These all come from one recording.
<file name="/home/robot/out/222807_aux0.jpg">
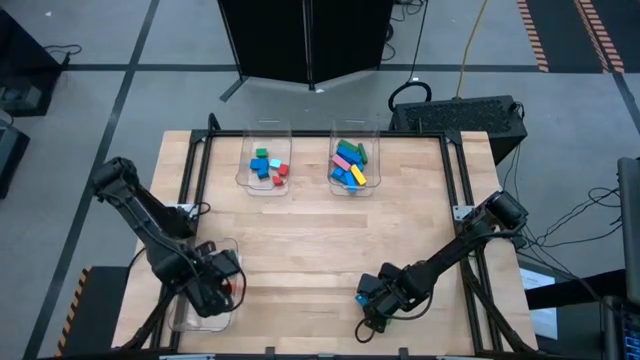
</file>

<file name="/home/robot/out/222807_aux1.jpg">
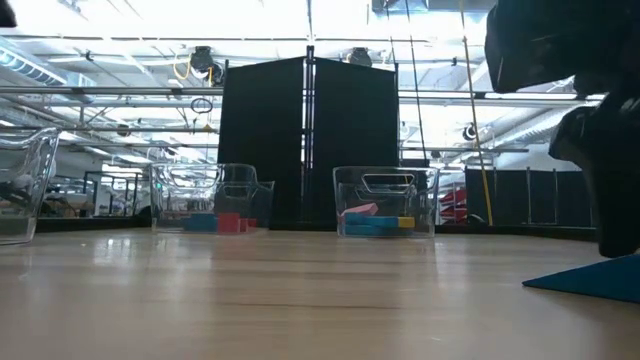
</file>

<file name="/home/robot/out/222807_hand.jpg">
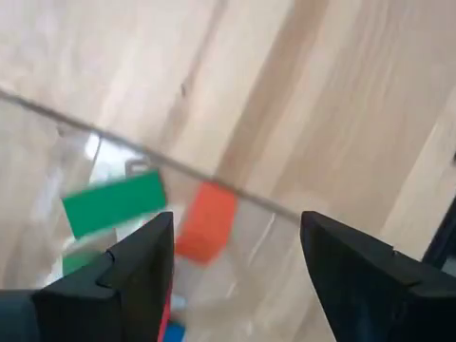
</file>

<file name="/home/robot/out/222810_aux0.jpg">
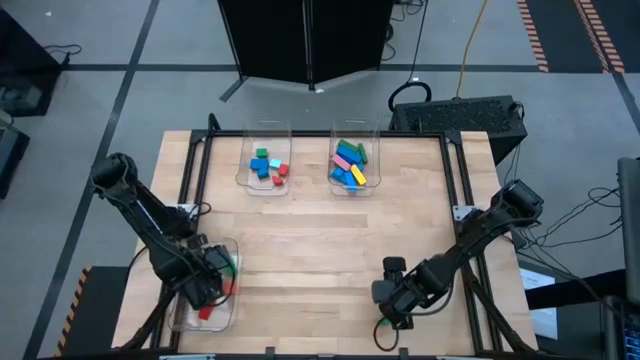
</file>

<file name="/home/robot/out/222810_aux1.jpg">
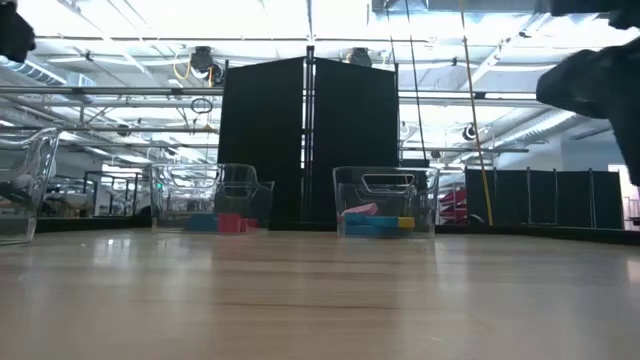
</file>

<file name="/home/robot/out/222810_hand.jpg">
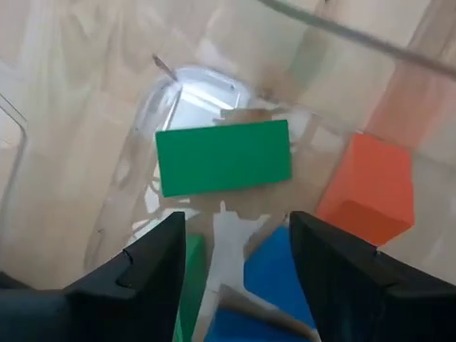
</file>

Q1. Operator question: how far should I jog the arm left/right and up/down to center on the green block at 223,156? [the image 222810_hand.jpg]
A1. 0.002 m to the left / 0.014 m up

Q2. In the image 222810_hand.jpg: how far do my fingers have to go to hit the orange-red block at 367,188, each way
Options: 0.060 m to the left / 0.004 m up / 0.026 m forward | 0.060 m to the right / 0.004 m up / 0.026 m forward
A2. 0.060 m to the right / 0.004 m up / 0.026 m forward

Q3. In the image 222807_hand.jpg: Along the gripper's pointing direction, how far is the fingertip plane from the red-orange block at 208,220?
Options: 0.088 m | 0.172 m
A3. 0.088 m

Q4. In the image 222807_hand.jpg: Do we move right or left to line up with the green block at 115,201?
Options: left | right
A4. left

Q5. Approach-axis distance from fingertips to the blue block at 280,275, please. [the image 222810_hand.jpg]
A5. 0.035 m

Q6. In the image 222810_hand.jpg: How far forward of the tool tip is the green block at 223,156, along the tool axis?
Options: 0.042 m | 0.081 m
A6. 0.042 m

